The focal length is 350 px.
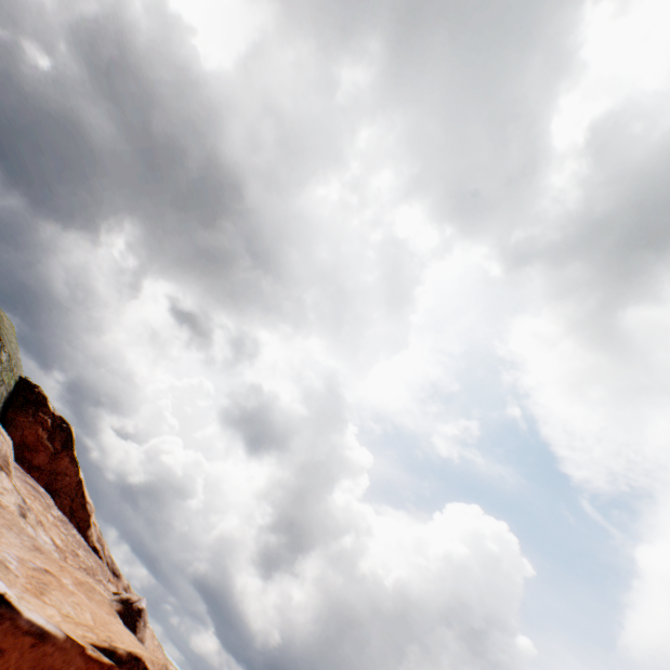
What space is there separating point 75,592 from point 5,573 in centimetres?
341

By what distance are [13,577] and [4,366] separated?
157 ft

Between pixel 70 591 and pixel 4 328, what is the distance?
54110 mm

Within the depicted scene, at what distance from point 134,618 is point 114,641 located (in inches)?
733

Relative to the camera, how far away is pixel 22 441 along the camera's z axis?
44793 millimetres

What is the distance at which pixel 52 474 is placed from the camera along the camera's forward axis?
45.1 metres

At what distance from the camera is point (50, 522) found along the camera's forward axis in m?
30.6

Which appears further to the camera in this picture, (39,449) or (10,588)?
(39,449)

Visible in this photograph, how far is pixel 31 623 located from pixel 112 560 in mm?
56844

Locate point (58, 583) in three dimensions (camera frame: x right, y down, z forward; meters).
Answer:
(-9.33, 8.49, 11.85)

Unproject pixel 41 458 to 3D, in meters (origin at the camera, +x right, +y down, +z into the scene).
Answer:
(-37.68, 16.03, 45.20)

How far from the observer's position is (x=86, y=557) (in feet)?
103

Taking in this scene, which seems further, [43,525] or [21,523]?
[43,525]

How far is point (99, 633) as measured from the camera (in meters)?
10.6

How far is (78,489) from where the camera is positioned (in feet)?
154

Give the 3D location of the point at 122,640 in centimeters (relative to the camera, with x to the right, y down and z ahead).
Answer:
(-709, 1029, 1166)

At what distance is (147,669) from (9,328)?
59827 millimetres

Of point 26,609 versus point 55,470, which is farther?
point 55,470

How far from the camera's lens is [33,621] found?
8529mm

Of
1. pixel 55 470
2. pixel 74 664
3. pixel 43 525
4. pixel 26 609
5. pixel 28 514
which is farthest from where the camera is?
pixel 55 470

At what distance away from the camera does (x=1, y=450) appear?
18153 millimetres

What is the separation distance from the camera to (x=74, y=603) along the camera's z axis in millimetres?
11658

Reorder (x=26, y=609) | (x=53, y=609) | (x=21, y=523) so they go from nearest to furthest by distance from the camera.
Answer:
(x=26, y=609), (x=53, y=609), (x=21, y=523)
